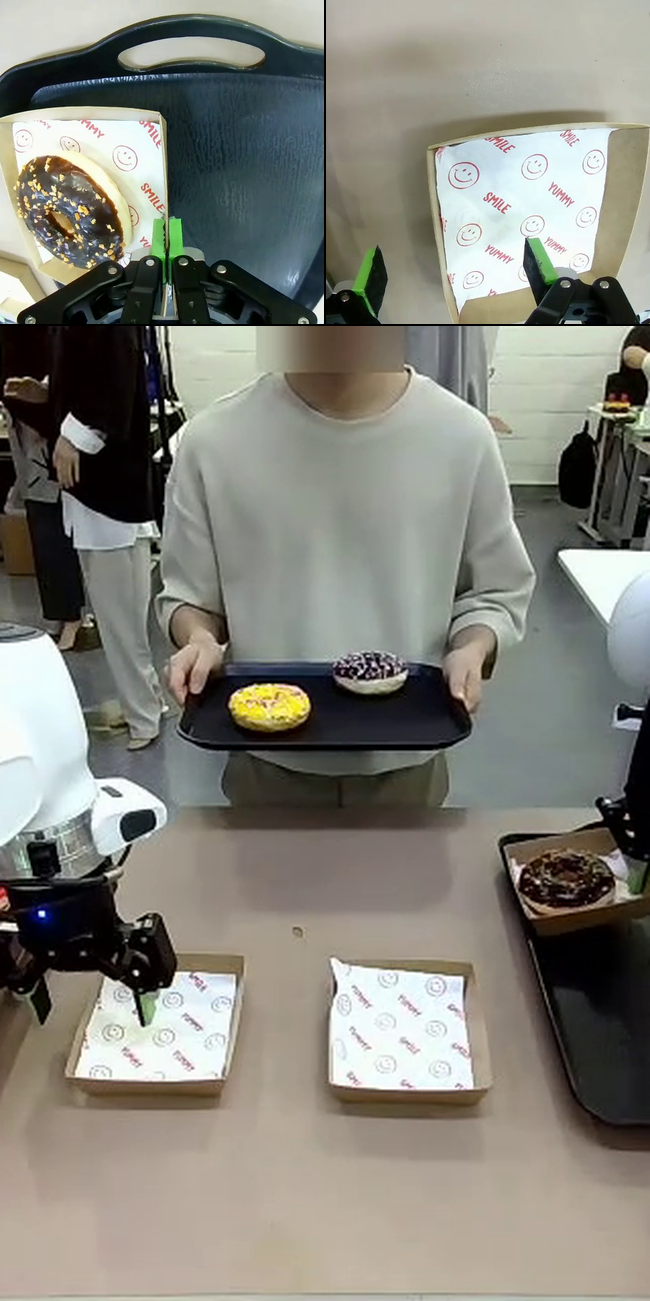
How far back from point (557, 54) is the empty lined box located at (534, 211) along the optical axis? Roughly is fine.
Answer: Approximately 0.03 metres
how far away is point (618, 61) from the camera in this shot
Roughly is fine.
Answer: Approximately 0.16 metres
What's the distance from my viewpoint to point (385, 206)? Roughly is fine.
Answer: Approximately 0.15 metres
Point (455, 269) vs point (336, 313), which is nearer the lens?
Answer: Point (336, 313)
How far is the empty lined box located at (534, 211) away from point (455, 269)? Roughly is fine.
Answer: Approximately 0.07 metres
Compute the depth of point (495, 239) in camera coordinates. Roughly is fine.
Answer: Approximately 0.18 metres
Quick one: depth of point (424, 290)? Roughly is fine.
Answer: Approximately 0.18 metres
